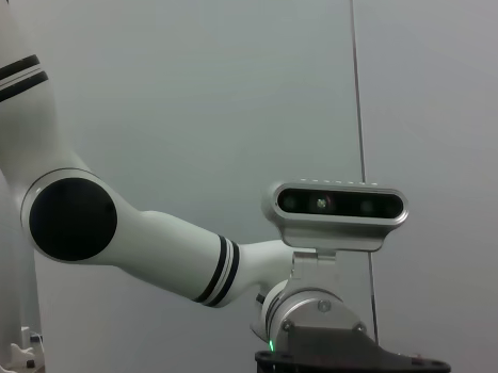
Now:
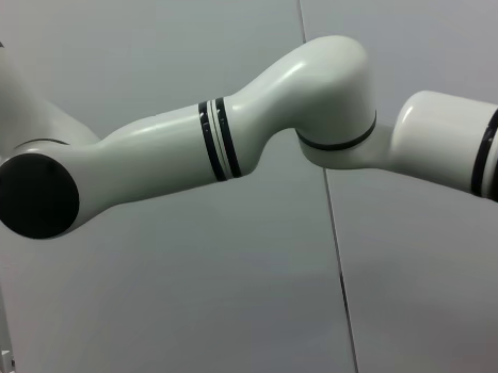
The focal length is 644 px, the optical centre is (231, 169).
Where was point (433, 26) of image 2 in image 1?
[488, 54]
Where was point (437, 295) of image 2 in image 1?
[470, 327]
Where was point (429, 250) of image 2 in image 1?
[465, 281]
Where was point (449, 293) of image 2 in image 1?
[482, 326]
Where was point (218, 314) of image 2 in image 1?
[246, 327]
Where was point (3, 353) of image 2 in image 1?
[23, 329]
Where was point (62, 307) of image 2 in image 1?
[94, 306]
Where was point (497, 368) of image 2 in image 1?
out of view
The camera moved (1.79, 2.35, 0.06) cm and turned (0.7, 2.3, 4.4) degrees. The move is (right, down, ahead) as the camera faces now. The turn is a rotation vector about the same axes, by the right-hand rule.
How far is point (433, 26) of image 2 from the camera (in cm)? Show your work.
Same point in image 1: (488, 54)
Lens distortion: small
With the camera's turn undone = (488, 54) rotated by (-0.7, -2.3, -4.4) degrees = (449, 46)
Shift in y = 46 - 26 = 20 px
Pixels from centre = 46 - 169 = -123 px
Depth = (focal length * move down - pixels from centre * move ahead) / shift = (644 * 2.35 - (-123) * 0.06) / 20 = (1513.4 - (-7.38)) / 20 = 1520.78 / 20 = 76.0 cm
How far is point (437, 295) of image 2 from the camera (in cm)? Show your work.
Same point in image 1: (470, 327)
Lens distortion: small
With the camera's turn undone = (470, 327) rotated by (-0.7, -2.3, -4.4) degrees = (453, 315)
Shift in y = 315 - 295 = 20 px
Pixels from centre = 315 - 169 = 146 px
Depth = (focal length * move down - pixels from centre * move ahead) / shift = (644 * 2.35 - 146 * 0.06) / 20 = (1513.4 - 8.76) / 20 = 1504.64 / 20 = 75.2 cm
